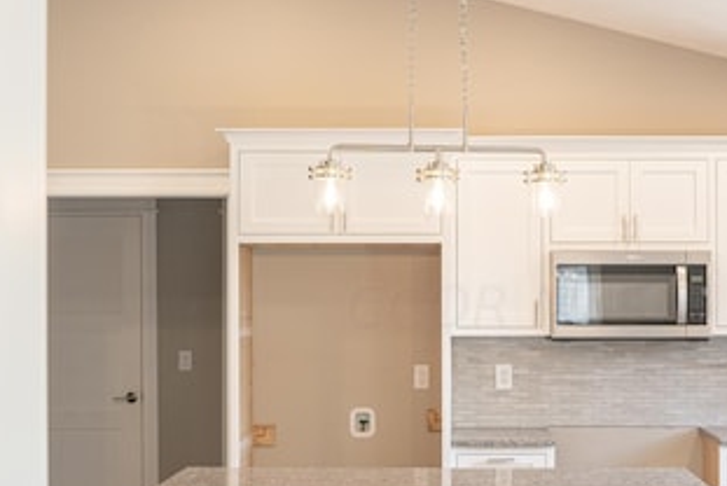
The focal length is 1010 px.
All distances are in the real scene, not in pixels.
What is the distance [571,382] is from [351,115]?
5.95 feet

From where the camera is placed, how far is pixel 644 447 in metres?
5.10

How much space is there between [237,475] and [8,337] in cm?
218

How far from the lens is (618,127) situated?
5257 mm

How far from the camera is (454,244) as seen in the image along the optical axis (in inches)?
196

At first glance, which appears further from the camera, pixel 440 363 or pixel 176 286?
pixel 176 286

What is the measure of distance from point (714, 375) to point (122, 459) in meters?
3.66

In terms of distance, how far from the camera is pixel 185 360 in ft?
21.3

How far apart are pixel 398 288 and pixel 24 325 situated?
4.00 metres

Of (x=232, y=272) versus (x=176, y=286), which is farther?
(x=176, y=286)

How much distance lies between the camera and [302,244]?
5.04m

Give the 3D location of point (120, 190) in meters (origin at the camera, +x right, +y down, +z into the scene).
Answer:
(-1.24, -0.26, 5.49)

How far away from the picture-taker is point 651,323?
4.74 m

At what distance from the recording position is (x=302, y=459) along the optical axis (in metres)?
5.59

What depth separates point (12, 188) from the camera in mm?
1622

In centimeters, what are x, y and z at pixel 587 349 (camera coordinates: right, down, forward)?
(118, 56, 520)

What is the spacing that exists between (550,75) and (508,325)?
1376 mm

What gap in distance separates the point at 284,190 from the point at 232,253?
40cm

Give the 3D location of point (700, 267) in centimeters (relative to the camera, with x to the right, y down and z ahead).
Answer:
(162, 11, 472)

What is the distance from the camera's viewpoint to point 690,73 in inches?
206
